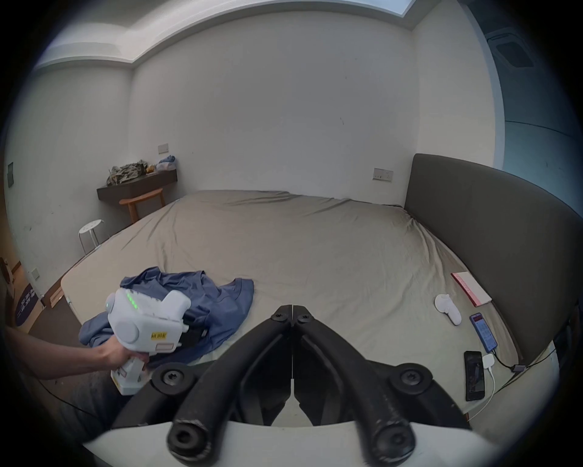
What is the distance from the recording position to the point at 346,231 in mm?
866

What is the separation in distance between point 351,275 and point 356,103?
1.298 metres

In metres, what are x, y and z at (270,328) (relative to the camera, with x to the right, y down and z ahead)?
(-0.011, 0.049, 0.081)

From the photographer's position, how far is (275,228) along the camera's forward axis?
0.865 meters

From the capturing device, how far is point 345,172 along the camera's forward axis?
132.1 centimetres

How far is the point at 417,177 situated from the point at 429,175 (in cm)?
16.4

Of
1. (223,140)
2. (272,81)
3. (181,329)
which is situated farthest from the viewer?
(223,140)

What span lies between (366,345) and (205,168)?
176.6 centimetres

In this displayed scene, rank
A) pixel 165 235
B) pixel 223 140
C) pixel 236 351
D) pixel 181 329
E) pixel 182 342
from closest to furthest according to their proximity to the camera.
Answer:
1. pixel 236 351
2. pixel 181 329
3. pixel 182 342
4. pixel 165 235
5. pixel 223 140

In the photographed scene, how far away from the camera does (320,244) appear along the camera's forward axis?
29.22 inches

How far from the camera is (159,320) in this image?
0.185 metres

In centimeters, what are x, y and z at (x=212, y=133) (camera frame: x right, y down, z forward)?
(-72.5, -92.1, 130.0)

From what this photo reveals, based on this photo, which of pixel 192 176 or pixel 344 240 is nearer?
pixel 344 240

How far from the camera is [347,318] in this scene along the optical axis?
0.407 metres

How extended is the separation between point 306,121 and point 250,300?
1.320m

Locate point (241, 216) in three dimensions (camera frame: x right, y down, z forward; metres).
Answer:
(-0.299, -0.107, 0.998)

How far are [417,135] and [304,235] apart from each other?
1343mm

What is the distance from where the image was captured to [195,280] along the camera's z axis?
48.1 centimetres

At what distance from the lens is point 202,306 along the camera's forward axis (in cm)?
37.9

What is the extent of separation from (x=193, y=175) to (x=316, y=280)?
1.630m

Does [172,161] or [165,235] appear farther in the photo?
[172,161]

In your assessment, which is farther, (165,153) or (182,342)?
(165,153)

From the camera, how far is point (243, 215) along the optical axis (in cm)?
101.0
